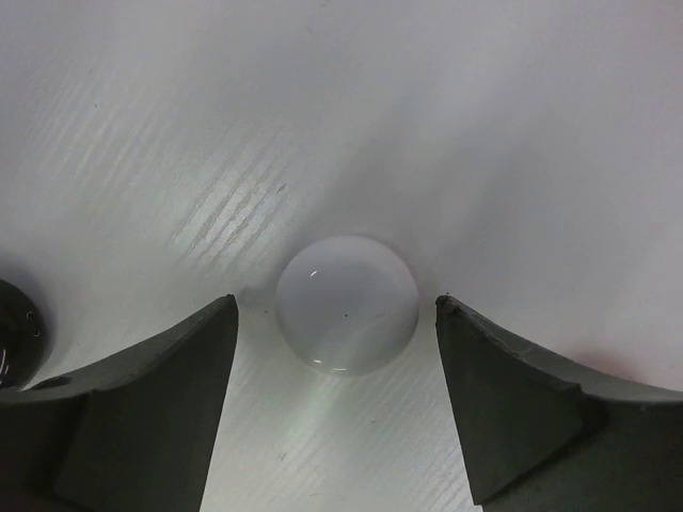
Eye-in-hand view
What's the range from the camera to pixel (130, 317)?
About 15.7 centimetres
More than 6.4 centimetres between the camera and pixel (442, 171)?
Yes
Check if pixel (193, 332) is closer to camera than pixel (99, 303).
Yes
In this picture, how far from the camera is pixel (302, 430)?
About 16.1 centimetres
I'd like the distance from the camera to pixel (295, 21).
About 14.4 centimetres
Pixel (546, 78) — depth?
About 14.4 centimetres
